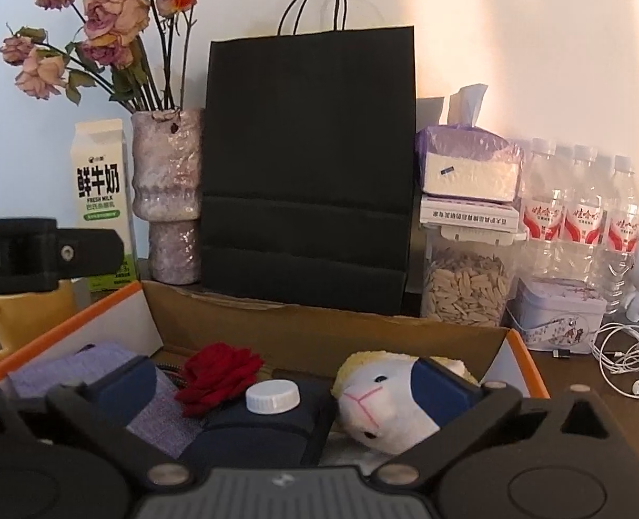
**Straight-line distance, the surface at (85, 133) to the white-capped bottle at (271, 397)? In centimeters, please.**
45.0 cm

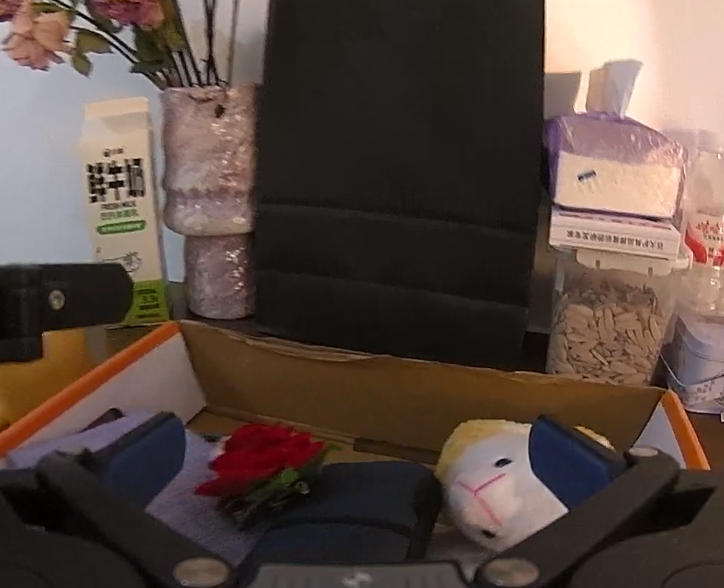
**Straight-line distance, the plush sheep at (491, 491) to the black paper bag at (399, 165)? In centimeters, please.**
30.9 cm

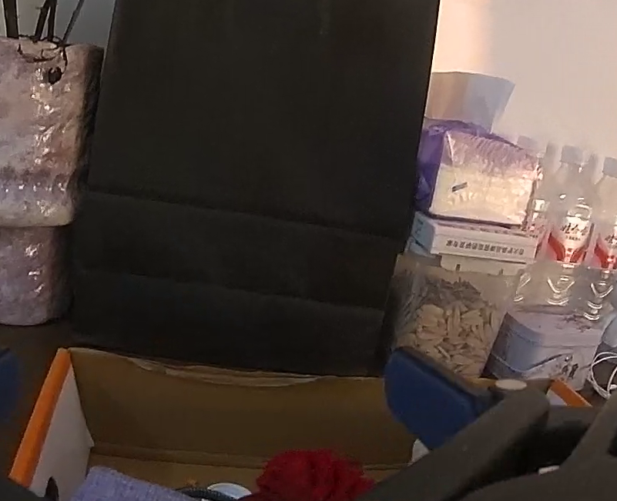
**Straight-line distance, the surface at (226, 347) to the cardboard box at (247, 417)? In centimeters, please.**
14.7 cm

